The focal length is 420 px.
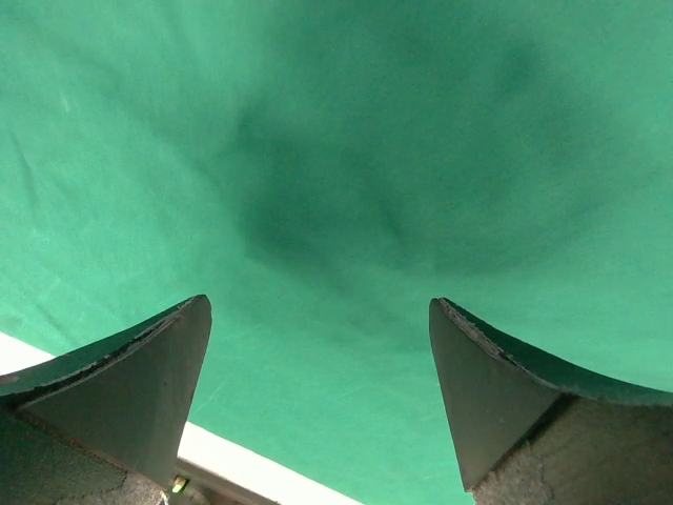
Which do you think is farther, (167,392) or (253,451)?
(253,451)

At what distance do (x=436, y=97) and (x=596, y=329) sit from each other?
4.56 inches

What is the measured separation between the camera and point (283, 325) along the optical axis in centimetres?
19.9

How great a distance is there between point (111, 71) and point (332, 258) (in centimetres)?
10.2

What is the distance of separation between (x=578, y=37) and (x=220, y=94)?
105 mm

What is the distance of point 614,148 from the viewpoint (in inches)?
4.81

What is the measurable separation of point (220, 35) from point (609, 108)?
11.5cm

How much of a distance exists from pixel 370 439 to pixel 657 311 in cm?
16.4

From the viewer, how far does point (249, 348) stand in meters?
0.216

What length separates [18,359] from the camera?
0.888 feet

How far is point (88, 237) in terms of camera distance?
18.7cm

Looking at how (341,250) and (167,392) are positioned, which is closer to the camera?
(167,392)

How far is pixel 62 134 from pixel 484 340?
0.165 meters

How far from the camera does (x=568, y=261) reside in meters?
0.149

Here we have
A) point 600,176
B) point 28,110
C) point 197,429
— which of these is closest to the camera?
point 600,176

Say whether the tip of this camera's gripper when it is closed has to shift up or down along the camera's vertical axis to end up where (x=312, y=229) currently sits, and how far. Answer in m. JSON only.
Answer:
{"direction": "up", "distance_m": 0.028}

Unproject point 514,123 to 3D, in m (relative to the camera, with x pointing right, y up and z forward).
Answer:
(0.054, 0.040, 0.123)

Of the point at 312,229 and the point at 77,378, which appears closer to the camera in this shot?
the point at 77,378

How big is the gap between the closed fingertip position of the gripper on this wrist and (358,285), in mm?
30

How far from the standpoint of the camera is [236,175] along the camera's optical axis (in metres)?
0.153

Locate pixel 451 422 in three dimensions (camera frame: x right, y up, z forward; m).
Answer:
(0.035, -0.049, 0.123)

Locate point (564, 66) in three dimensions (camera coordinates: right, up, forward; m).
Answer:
(0.063, 0.052, 0.112)

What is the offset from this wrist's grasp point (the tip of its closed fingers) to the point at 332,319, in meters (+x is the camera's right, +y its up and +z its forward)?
(0.004, -0.011, 0.041)

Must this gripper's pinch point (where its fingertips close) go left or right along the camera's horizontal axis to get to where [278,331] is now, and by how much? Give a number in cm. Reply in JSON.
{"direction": "left", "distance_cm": 2.3}

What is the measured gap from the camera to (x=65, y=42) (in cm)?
13.4

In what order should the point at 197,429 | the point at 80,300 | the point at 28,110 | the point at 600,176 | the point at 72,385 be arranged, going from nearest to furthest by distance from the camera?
the point at 72,385 → the point at 600,176 → the point at 28,110 → the point at 80,300 → the point at 197,429

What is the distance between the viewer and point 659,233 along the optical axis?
13.6 cm
